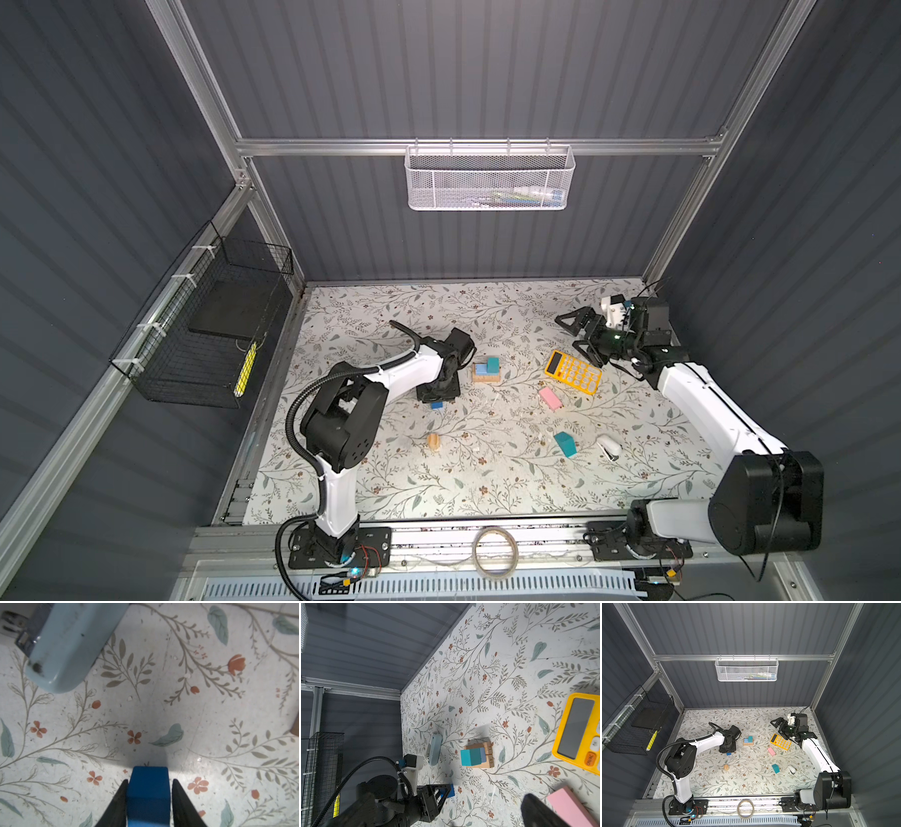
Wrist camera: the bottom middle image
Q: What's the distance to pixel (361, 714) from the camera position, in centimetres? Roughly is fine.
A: about 79 cm
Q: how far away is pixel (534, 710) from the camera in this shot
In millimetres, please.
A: about 255 mm
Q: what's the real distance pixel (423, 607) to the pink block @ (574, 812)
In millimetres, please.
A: about 522 mm
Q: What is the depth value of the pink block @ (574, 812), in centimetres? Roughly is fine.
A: about 19 cm
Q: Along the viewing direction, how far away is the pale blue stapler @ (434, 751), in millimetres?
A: about 479 mm
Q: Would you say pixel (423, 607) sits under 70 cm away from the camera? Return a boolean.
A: true
